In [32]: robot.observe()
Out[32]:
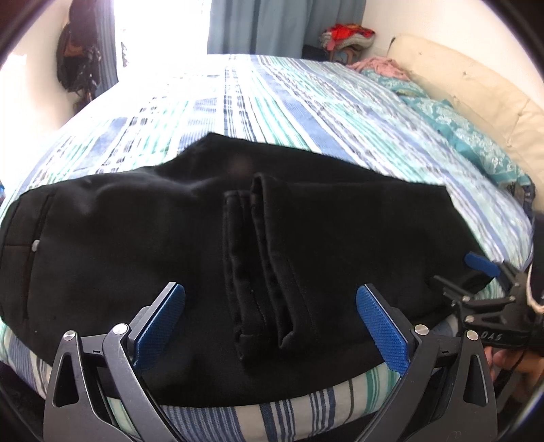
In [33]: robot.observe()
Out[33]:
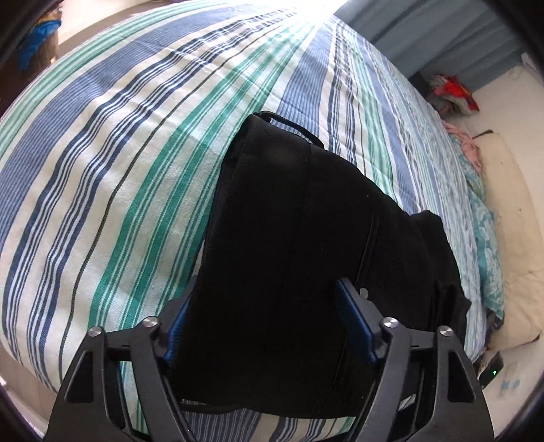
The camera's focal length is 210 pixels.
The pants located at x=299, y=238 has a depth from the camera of 111 mm.
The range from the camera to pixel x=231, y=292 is 91 mm.
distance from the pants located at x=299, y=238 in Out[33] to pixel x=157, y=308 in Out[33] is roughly 88 mm
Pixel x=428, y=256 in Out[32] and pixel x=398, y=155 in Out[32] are 275 mm apart.
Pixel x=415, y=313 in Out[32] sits 134 mm from the camera.
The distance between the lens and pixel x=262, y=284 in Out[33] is 98 mm.
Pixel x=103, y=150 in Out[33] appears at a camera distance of 101 mm.
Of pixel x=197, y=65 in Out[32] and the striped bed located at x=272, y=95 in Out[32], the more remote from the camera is pixel x=197, y=65 in Out[32].
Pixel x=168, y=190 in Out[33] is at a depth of 118 mm.
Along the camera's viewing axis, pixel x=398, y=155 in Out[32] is 363 mm out.
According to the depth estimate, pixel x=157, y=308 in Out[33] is 98 mm from the camera.
